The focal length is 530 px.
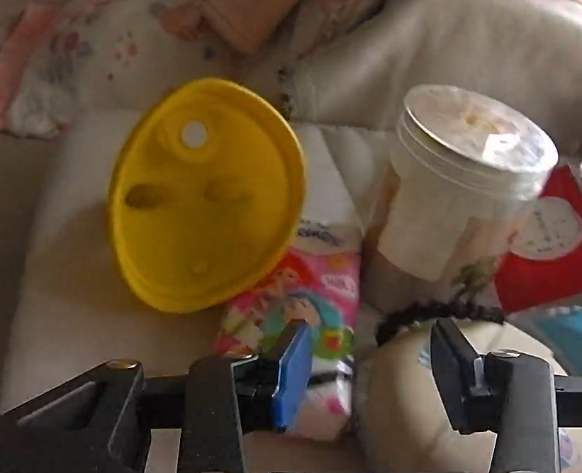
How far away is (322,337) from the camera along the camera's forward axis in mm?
204

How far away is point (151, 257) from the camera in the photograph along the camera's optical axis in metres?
0.233

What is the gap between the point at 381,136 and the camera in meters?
0.391

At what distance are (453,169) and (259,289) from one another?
9.4 cm

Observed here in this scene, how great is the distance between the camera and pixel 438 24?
0.340m

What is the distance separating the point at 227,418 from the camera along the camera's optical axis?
81 millimetres

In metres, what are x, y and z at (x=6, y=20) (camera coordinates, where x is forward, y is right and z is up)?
(0.555, -0.364, 0.257)

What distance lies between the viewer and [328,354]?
0.199m

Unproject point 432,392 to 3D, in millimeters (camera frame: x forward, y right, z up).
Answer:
(181, 49, -57)

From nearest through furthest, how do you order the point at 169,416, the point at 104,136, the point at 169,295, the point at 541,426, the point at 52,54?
1. the point at 541,426
2. the point at 169,416
3. the point at 169,295
4. the point at 104,136
5. the point at 52,54

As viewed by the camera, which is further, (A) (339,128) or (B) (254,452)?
(A) (339,128)

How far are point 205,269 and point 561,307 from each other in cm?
17.8

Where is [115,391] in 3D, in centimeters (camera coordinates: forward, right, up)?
(8.6, -3.1, -2.7)

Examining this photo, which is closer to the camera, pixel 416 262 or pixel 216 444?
pixel 216 444

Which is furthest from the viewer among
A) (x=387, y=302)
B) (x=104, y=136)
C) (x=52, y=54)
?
(x=52, y=54)

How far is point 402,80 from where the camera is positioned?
368 mm

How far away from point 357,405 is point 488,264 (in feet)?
0.300

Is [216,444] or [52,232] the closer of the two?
[216,444]

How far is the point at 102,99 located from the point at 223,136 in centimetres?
24.7

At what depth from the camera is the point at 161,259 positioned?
235mm

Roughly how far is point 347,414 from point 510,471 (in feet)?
0.416

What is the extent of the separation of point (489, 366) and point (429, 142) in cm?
12.4

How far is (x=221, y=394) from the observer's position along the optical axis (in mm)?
88
